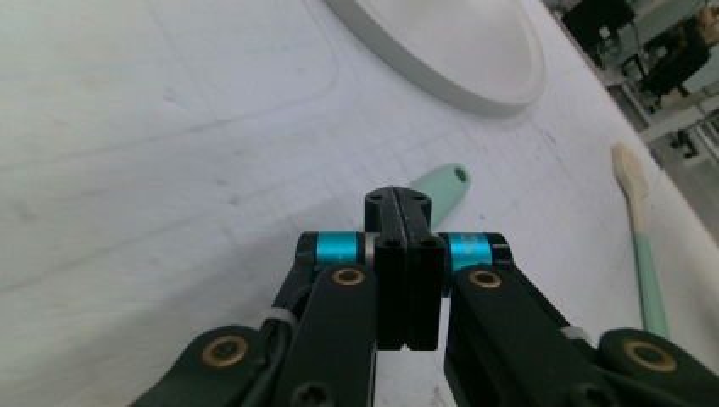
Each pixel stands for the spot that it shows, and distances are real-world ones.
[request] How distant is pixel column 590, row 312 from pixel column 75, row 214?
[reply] About 8.5 inches, straight-line.
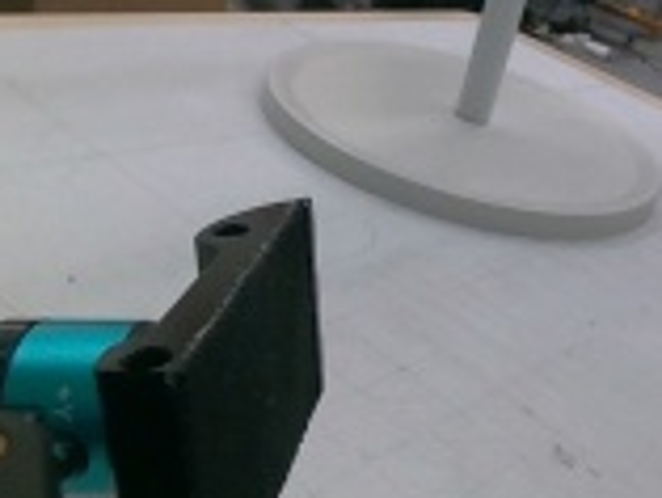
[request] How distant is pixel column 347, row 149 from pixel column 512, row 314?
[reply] About 4.4 inches, straight-line.
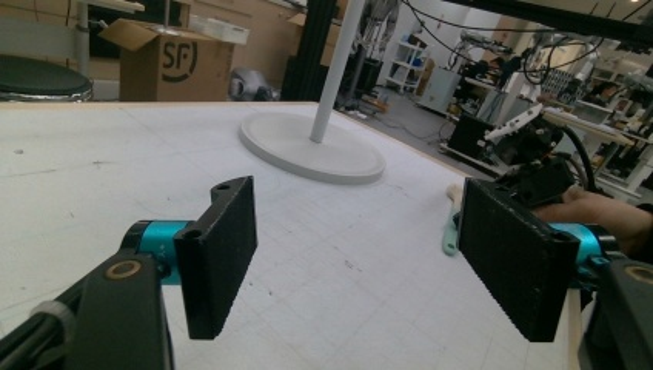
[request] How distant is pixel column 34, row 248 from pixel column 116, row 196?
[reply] About 2.7 inches, straight-line.
